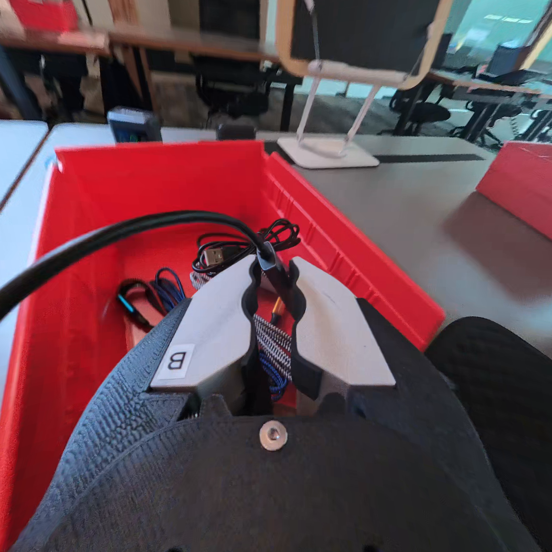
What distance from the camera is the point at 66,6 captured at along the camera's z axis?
46.18 inches

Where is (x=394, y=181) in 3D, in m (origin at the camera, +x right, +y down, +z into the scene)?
(0.266, -0.212, 0.520)

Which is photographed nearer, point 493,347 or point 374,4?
point 493,347

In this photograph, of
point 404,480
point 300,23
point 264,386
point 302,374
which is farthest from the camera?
point 300,23

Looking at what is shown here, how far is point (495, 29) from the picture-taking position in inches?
149.58

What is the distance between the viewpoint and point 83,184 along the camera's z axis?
0.236 metres

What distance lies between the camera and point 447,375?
0.682ft

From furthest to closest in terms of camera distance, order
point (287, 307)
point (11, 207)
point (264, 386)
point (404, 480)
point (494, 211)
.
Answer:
point (494, 211)
point (11, 207)
point (264, 386)
point (287, 307)
point (404, 480)

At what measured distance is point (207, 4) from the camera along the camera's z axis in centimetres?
166.7

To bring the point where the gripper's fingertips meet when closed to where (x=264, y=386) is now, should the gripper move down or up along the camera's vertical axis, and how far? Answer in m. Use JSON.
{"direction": "down", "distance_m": 0.091}

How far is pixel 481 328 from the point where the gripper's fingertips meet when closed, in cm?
24.9

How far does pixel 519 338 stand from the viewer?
0.811 feet

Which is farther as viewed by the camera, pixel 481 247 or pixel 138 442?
pixel 481 247

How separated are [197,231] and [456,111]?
20.232 ft

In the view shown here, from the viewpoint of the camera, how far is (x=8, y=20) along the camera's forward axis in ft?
3.834

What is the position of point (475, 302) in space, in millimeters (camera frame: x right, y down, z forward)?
(261, 34, 302)

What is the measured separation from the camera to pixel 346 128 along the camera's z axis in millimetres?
3148

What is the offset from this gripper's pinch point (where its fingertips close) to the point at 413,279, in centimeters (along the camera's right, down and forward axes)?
(18.9, 1.0, 16.1)

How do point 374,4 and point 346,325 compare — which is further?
point 374,4

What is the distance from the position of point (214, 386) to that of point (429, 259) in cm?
38.5

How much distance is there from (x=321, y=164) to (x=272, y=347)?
0.459 metres

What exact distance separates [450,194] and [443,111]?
2869 mm

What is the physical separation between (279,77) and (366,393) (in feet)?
6.235

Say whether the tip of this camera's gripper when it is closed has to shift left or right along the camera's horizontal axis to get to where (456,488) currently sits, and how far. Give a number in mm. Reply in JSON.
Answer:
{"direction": "right", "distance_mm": 34}

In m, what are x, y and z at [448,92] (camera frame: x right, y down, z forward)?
(1.480, -1.574, 1.982)

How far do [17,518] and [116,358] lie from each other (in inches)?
4.37

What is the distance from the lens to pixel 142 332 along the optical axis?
0.703 ft
